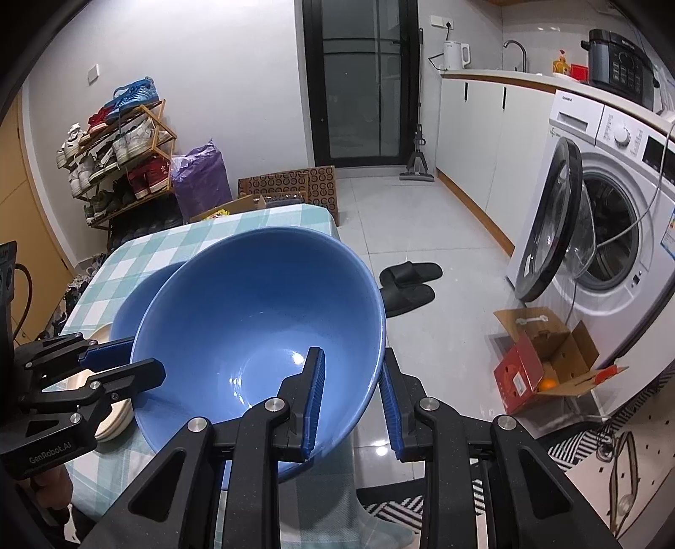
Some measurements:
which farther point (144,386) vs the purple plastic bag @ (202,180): The purple plastic bag @ (202,180).
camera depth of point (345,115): 153.2 centimetres.
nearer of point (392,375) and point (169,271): Point (392,375).
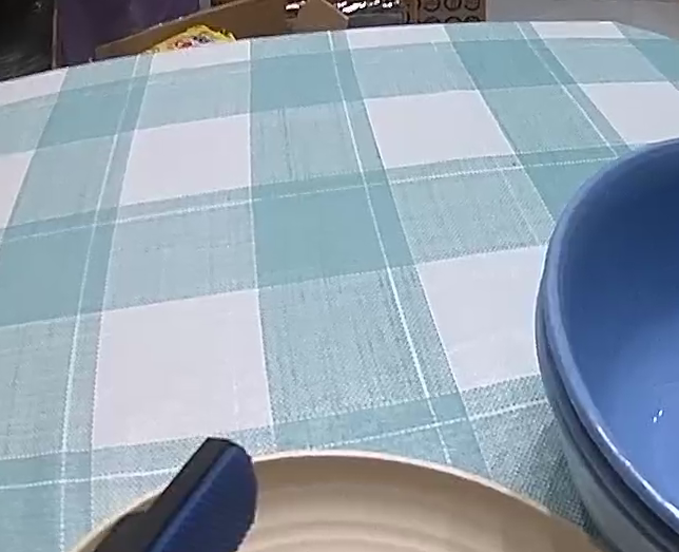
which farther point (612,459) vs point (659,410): Point (659,410).
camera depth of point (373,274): 29.9 centimetres.
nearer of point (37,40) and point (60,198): Point (60,198).
